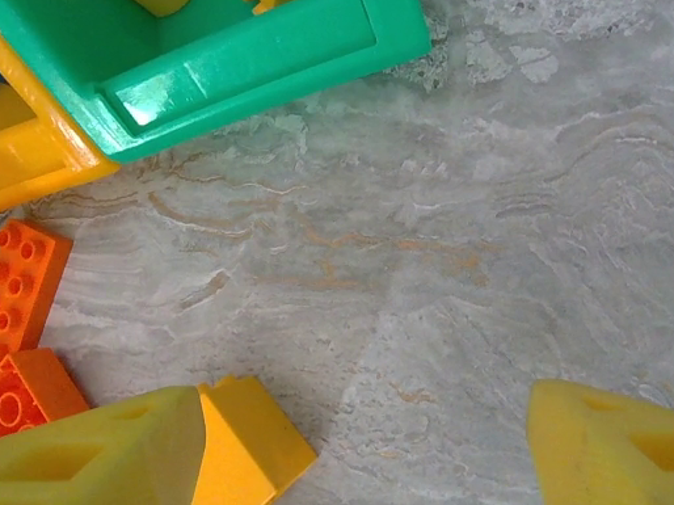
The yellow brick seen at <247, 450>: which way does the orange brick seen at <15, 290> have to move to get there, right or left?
right

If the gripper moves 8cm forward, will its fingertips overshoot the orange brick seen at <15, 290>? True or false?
false

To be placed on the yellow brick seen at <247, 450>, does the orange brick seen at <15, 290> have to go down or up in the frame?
down

